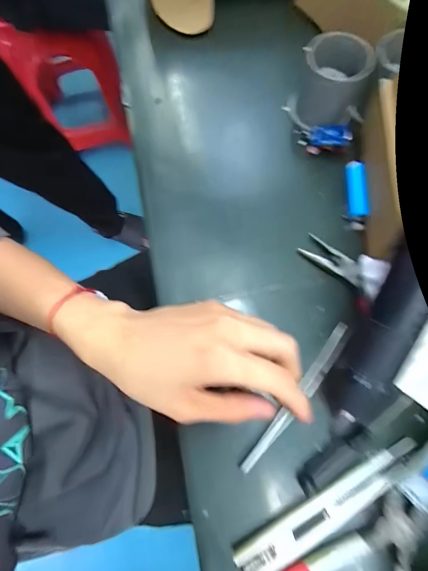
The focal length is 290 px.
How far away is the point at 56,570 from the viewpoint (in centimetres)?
80.6

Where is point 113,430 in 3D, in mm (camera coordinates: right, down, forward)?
(-116, 167, 330)

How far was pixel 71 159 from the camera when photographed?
630mm

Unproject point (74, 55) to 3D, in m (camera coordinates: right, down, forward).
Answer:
(-0.373, -0.615, 0.767)

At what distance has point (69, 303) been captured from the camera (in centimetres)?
21.3

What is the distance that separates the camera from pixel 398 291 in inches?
6.88

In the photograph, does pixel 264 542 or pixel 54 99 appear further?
pixel 54 99

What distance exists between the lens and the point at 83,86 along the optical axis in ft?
3.705

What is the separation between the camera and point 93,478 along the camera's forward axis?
0.311 m

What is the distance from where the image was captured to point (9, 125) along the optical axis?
50.7cm

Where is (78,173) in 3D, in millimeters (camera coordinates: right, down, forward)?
(-316, -262, 671)

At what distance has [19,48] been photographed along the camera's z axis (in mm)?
733

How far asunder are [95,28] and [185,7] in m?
0.587

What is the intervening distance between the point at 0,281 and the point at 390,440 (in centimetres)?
32.2

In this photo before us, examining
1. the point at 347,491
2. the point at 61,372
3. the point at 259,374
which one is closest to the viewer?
the point at 259,374

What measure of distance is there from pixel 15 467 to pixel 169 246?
0.486 meters

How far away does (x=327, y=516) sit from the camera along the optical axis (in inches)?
7.44

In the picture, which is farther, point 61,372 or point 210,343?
point 61,372

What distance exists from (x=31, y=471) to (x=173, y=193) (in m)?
0.478

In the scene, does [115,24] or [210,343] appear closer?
[210,343]

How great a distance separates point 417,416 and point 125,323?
0.729 ft

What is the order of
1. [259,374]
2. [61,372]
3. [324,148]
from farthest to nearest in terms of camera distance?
1. [61,372]
2. [324,148]
3. [259,374]

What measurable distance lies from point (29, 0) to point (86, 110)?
0.608 m
